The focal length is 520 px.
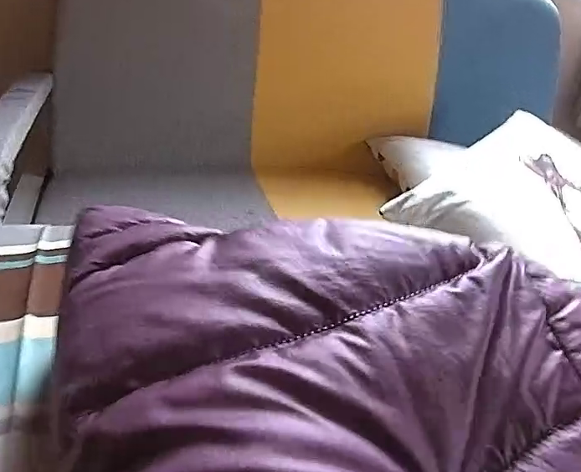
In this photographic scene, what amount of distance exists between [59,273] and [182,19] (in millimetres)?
710

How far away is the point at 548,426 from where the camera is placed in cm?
14.3

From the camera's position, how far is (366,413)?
133 millimetres

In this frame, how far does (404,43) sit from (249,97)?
0.328 m

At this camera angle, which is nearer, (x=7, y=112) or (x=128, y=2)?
(x=7, y=112)

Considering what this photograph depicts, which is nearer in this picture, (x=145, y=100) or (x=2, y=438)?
(x=2, y=438)

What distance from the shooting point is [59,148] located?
88.1 cm

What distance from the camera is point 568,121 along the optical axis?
4.743 feet

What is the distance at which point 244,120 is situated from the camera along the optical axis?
0.934 meters

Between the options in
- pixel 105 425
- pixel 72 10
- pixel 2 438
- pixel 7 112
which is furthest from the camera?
pixel 72 10

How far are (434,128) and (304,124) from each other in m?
0.283

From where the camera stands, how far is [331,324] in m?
0.157

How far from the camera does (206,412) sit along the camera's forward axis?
0.430 ft

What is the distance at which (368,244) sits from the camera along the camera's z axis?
18.4 centimetres

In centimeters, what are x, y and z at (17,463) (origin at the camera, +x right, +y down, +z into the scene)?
(-10.9, 8.5, 17.1)

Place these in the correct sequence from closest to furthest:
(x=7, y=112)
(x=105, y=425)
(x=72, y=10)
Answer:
(x=105, y=425) → (x=7, y=112) → (x=72, y=10)

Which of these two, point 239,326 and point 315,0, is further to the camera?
point 315,0

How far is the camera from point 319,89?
0.950m

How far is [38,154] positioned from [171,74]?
0.281m

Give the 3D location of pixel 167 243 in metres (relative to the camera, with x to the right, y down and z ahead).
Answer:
(-0.045, 0.002, 0.189)

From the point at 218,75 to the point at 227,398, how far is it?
842 mm

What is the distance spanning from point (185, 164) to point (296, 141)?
208 millimetres

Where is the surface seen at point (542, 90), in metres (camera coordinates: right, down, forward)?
(0.599, -0.383, 1.123)
